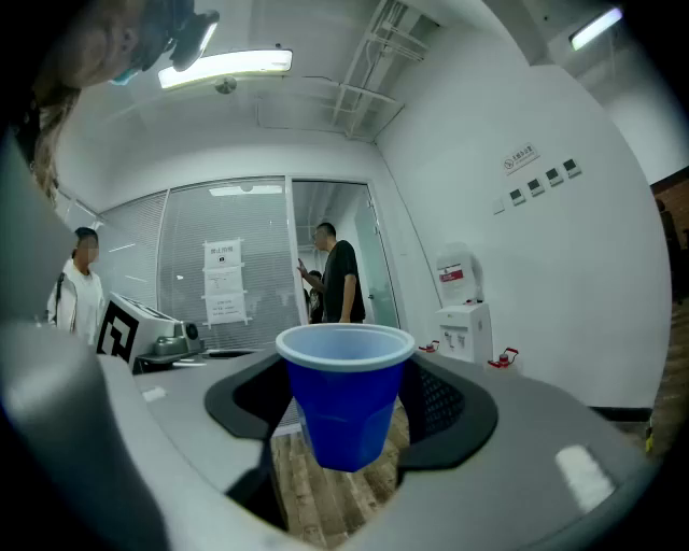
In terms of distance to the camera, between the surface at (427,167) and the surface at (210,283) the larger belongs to the surface at (427,167).
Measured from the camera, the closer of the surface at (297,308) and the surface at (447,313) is the surface at (447,313).
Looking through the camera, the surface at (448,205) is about 44.9 inches away.
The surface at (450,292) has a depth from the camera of 40.3 inches.
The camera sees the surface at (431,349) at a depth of 48.9 inches.
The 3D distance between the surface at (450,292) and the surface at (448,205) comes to 27.8 inches.
